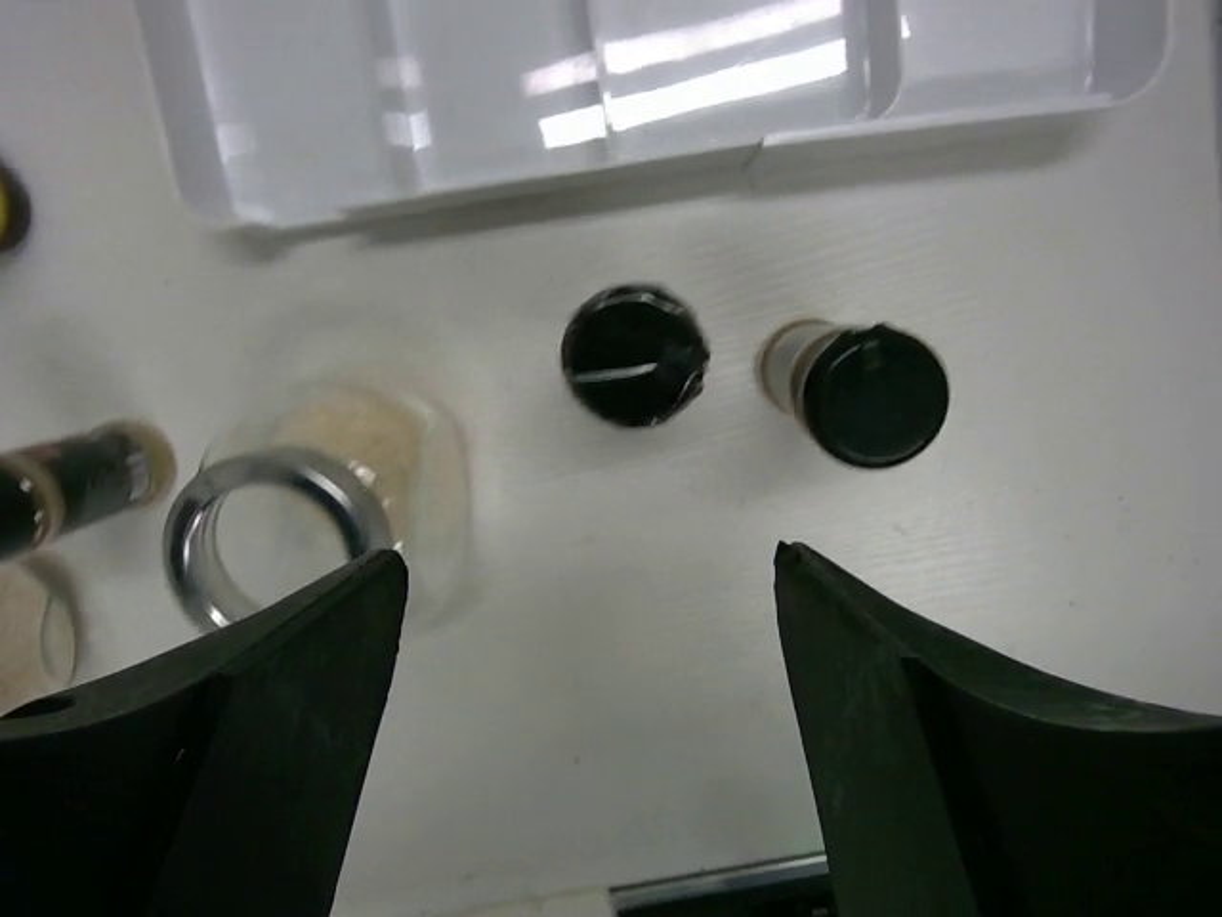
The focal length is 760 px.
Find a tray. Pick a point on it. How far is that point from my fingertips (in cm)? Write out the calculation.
Where the fingertips would meet: at (588, 561), depth ≈ 14.9 cm
Tray: at (312, 113), depth ≈ 29.6 cm
Forward = object depth − fingertip depth = 29.6 − 14.9 = 14.7 cm
Right of the fingertips ≈ -11.5 cm
Down from the fingertips ≈ -15.8 cm
Straight-line distance = √(forward² + right² + down²) = √(14.7² + (-11.5)² + (-15.8)²) = 24.5 cm
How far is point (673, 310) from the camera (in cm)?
21.0
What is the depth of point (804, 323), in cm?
30.9
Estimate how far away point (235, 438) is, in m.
0.331
